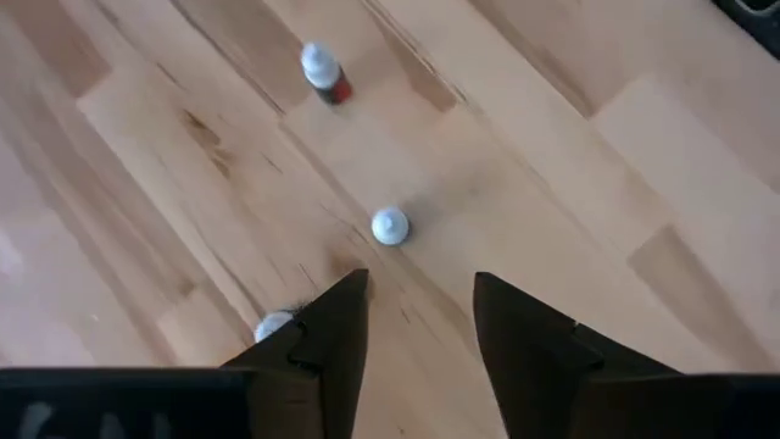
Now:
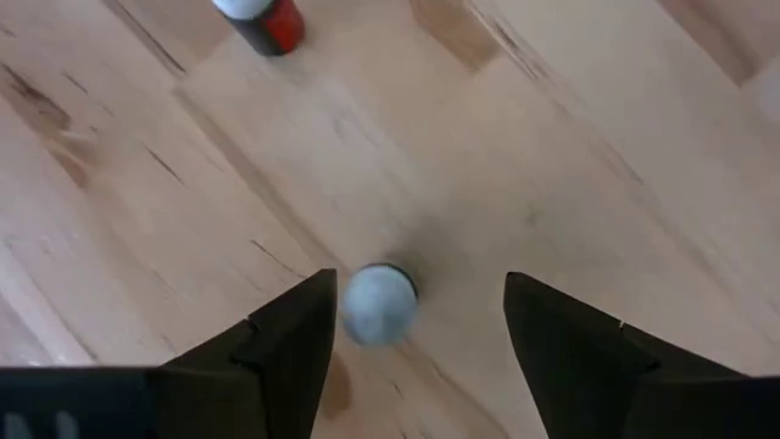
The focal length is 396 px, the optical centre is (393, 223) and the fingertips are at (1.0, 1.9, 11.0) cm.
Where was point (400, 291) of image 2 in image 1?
[401, 220]
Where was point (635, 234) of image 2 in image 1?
[534, 202]
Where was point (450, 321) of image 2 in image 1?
[430, 247]
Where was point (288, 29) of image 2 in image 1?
[343, 91]
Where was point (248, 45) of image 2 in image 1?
[319, 99]
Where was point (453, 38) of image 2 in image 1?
[431, 95]
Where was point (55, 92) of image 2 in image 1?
[212, 125]
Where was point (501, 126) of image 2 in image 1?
[458, 142]
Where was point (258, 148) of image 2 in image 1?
[325, 155]
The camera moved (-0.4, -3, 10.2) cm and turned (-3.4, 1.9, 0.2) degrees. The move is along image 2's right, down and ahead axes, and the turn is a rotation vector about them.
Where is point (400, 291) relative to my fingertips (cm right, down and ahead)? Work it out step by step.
Same point in image 1: (401, 220)
Lens distortion: small
Without the rotation = (401, 220) rotated by (3.4, -1.9, -0.2) degrees = (388, 196)
Shift in y = 196 - 291 = -95 px
Pixels from centre = 196 - 223 = -27 px
Depth = (focal length * move down - pixels from centre * move ahead) / shift = (396 * (-3) - (-27) * 10.2) / (-95) = (-1188 - (-275.4)) / (-95) = -912.6 / (-95) = 9.6 cm
Right of the camera = (x - centre x) * depth / focal length = (400 - 393) * 9.6 / 396 = 0.2 cm
Down from the camera = (y - centre y) * depth / focal length = (291 - 223) * 9.6 / 396 = 1.6 cm
From the fingertips = (right, down, depth) - fingertips = (0.2, 1.6, 9.6) - (1.0, 1.9, 11.0) = (-0.8, -0.3, -1.4) cm
Between the fingers? yes
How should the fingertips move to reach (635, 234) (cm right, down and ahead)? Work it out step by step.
Same point in image 1: (534, 202)
Lens distortion: small
Without the rotation = (534, 202) rotated by (3.4, -1.9, -0.2) degrees = (520, 178)
Shift in x = 520 - 635 = -115 px
Pixels from centre = 520 - 393 = 127 px
Depth = (focal length * move right - pixels from centre * move ahead) / shift = (396 * (-0.4) - 127 * 10.2) / (-115) = (-158.4 - 1295.4) / (-115) = -1453.8 / (-115) = 12.6 cm
Right of the camera = (x - centre x) * depth / focal length = (635 - 393) * 12.6 / 396 = 7.7 cm
Down from the camera = (y - centre y) * depth / focal length = (234 - 223) * 12.6 / 396 = 0.3 cm
From the fingertips = (right, down, depth) - fingertips = (7.7, 0.3, 12.6) - (1.0, 1.9, 11.0) = (6.7, -1.6, 1.6) cm
Between the fingers? no
